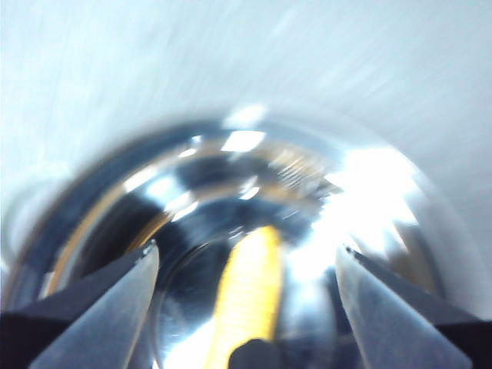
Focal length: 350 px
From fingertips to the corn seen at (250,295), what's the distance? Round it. about 14 cm
